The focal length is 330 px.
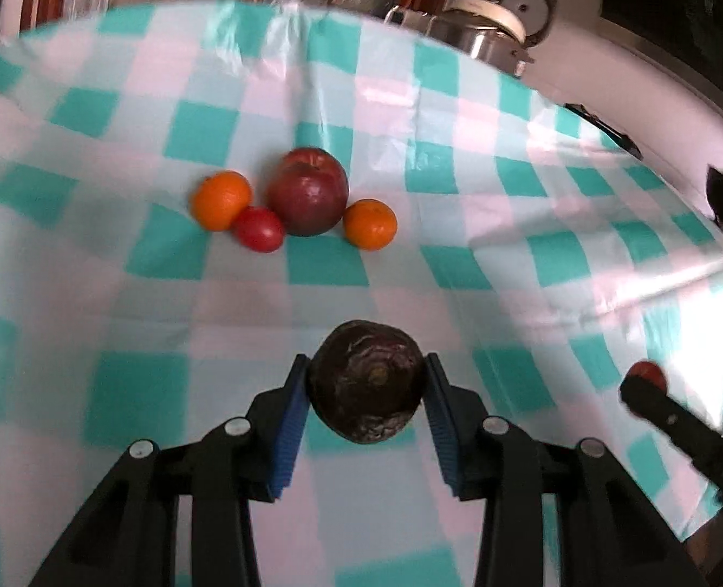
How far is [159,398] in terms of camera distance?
13.6cm

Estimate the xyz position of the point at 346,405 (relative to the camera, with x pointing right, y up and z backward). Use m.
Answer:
(-0.005, -0.035, -0.101)

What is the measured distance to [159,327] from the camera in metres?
0.162

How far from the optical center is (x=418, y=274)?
25.6cm

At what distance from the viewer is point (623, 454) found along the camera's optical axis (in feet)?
0.567

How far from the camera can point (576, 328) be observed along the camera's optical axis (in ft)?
0.859

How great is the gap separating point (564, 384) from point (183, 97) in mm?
382

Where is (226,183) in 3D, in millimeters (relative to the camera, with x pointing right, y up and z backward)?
(-93, 74, -208)

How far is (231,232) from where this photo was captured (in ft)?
0.759

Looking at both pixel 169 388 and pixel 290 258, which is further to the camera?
pixel 290 258

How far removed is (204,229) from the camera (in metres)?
0.225

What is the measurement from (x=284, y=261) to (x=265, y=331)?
0.062 metres

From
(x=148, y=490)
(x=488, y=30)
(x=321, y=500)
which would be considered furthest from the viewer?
(x=488, y=30)

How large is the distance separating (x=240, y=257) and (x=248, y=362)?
83 mm

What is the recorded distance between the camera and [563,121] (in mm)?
346

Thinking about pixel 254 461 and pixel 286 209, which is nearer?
pixel 254 461

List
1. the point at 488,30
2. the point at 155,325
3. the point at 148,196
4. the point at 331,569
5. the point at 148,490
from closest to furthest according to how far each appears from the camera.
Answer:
the point at 148,490 → the point at 331,569 → the point at 155,325 → the point at 148,196 → the point at 488,30

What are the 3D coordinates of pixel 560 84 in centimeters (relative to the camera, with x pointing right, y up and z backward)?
(67.6, 70.9, -82.5)

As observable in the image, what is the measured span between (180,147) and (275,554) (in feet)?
0.912

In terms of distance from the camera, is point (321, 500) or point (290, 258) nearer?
point (321, 500)

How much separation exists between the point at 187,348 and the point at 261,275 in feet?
0.236

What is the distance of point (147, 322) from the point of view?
0.161 meters

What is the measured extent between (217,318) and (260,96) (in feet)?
0.652
